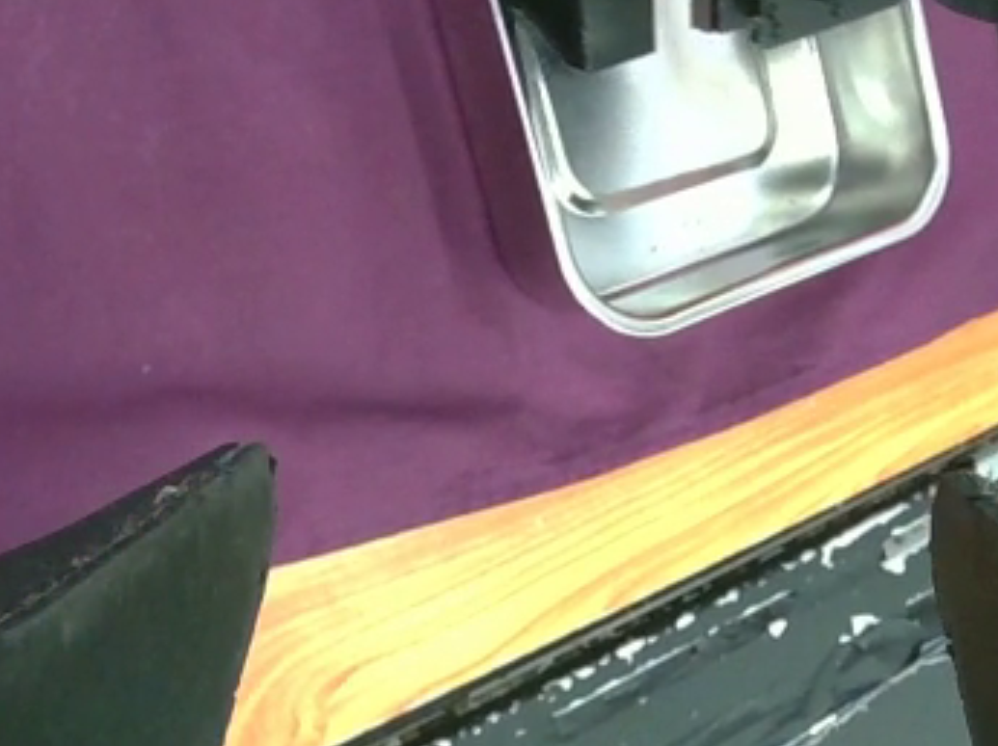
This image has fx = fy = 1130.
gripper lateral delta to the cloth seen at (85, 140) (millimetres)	left by 127
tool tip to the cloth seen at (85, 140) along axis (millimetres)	127
